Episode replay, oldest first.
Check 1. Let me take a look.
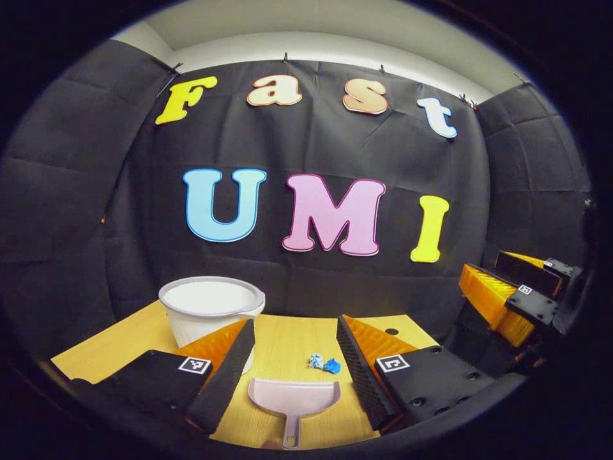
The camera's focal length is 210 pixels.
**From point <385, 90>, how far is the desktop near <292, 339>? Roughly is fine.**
48 inches.

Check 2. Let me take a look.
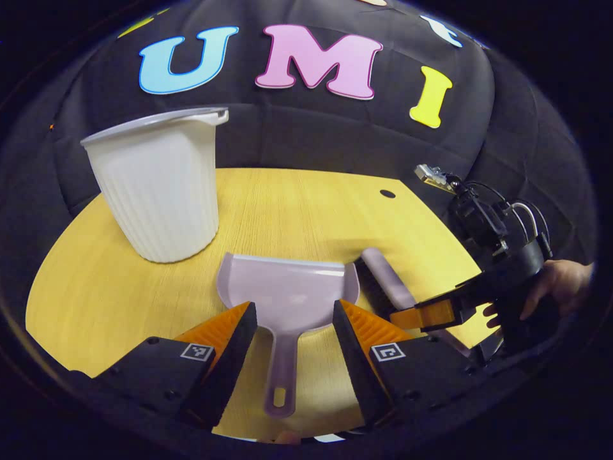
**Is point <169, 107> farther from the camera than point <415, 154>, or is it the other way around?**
Point <415, 154>.

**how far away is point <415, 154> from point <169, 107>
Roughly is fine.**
32 inches.

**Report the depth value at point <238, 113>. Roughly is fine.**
18 inches.

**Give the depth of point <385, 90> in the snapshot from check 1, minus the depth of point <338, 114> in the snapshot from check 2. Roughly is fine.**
7 inches.

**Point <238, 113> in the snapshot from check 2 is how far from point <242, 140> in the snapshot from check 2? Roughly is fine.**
4 inches.

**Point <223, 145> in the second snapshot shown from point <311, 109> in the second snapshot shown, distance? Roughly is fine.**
11 inches.

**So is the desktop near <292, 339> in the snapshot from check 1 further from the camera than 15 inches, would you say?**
Yes.

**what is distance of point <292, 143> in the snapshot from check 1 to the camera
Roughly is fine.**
26 inches.

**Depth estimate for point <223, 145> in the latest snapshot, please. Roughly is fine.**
20 inches.

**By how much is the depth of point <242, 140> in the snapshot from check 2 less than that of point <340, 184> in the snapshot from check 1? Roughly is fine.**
7 inches.

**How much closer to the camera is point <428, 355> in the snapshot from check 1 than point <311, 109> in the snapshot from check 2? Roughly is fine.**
16 inches.

